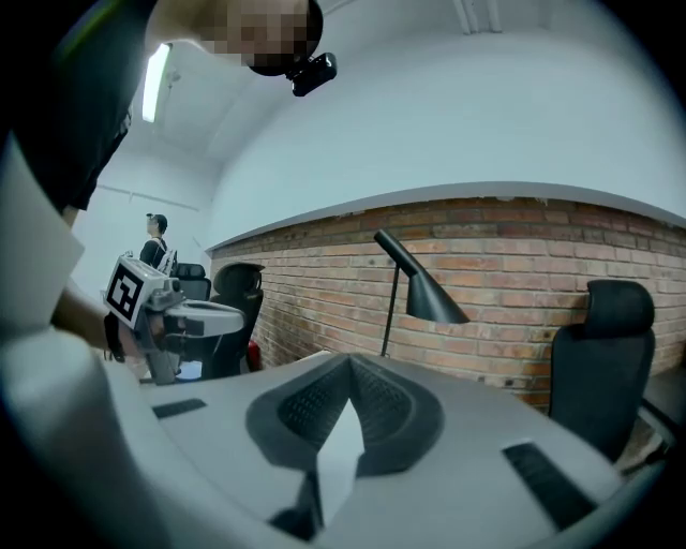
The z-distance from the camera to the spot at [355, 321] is 71.5 cm.
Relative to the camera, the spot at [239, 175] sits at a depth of 154.7 cm.
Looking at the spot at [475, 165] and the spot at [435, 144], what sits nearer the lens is the spot at [475, 165].
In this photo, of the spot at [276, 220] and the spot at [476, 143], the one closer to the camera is the spot at [476, 143].
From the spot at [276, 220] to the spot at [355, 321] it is 74.3 cm.
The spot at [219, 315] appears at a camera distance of 15.7 cm.
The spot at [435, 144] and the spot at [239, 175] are 206.5 cm apart.
